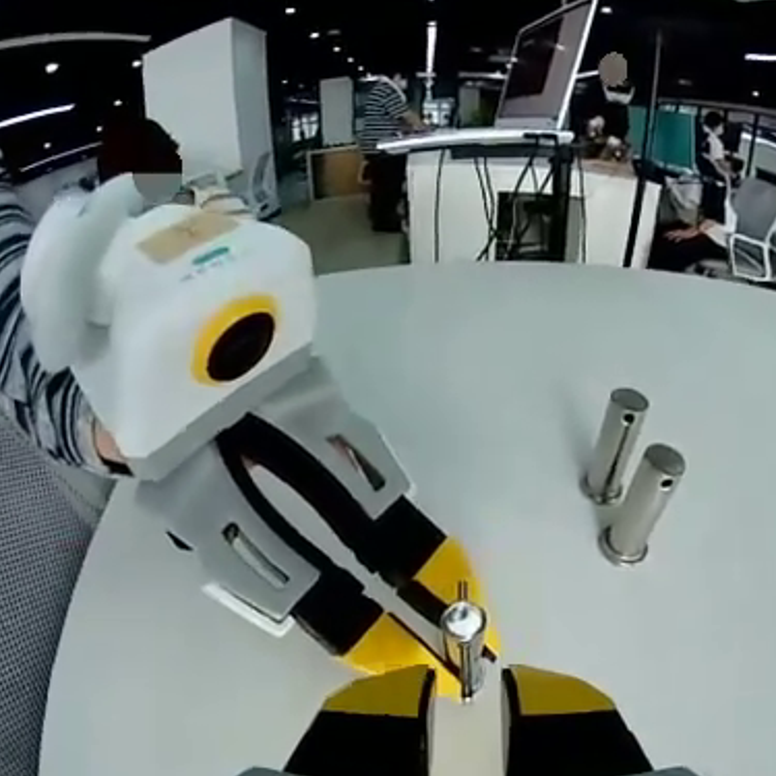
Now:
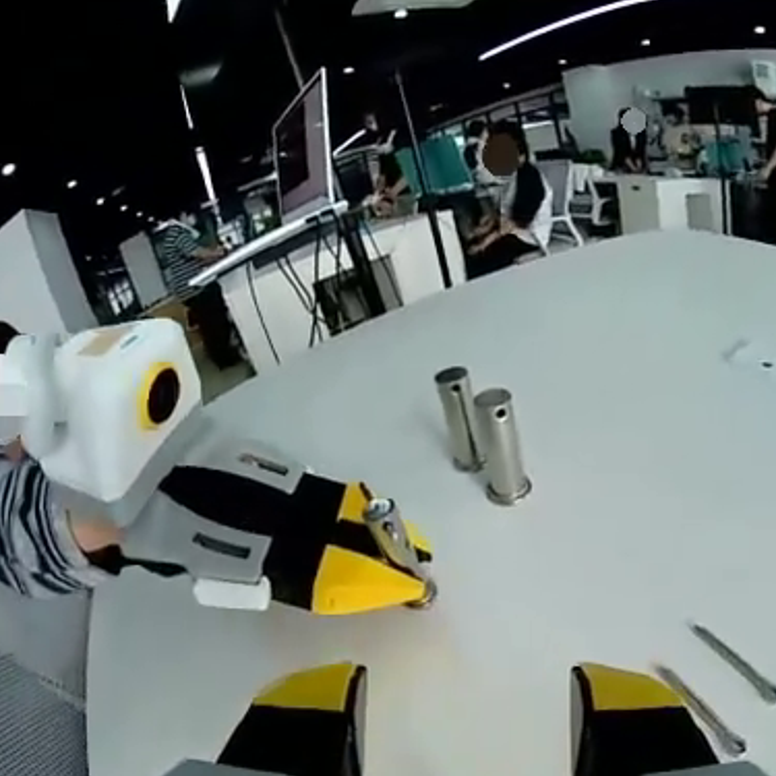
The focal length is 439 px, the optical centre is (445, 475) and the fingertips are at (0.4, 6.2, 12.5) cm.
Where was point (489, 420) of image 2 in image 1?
[650, 481]
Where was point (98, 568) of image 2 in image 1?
[120, 473]
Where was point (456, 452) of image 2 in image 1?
[590, 469]
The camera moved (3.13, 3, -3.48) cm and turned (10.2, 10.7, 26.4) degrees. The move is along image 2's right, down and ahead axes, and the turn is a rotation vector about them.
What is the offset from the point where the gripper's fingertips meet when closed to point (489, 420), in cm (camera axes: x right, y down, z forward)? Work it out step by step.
Match in image 1: (650, 481)
Lens distortion: too large to triangulate
Depth ~ 21.8 cm
Right of the camera = (x - centre x) * depth / focal length = (489 - 445) * 21.8 / 439 = 2.2 cm
Down from the camera = (y - centre y) * depth / focal length = (420 - 475) * 21.8 / 439 = -2.7 cm
From the fingertips = (right, down, depth) - fingertips = (2.2, -2.7, 21.8) - (0.4, 6.2, 12.5) = (1.8, -8.9, 9.3) cm
Would the fingertips close on that exact spot? no
